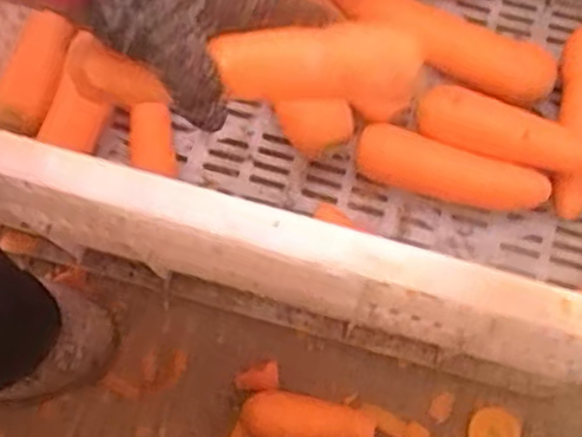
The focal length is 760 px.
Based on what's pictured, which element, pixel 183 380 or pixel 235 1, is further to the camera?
pixel 183 380

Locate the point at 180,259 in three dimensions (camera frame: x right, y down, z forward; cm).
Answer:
(-7.2, 2.6, 49.4)

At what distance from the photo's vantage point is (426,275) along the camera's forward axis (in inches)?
11.73

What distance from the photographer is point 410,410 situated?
56.2 centimetres

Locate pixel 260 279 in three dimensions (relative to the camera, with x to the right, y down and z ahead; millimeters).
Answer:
(-20, 39, 491)

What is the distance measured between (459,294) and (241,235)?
90 mm

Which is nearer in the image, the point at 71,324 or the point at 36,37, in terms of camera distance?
the point at 71,324

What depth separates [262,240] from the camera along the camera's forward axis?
0.30 m

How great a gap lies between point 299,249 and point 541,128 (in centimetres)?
32.3

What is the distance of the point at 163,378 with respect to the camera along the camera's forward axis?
56.7cm

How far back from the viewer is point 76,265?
580mm

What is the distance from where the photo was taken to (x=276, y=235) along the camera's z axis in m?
0.30

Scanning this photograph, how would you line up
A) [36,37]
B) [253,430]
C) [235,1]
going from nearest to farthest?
[235,1] < [253,430] < [36,37]

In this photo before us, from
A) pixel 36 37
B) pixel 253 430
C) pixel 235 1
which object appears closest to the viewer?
pixel 235 1

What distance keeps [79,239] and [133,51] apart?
175mm

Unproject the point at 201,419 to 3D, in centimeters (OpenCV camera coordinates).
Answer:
(-6.7, 15.0, 56.5)

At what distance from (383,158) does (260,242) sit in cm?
30.9

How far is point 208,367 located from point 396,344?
14.3 centimetres

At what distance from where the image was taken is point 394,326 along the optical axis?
48.8 cm

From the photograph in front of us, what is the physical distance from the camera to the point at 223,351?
57.6 centimetres

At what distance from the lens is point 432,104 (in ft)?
1.91

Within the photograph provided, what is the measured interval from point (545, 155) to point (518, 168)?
0.85 inches

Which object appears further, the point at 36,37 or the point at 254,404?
the point at 36,37
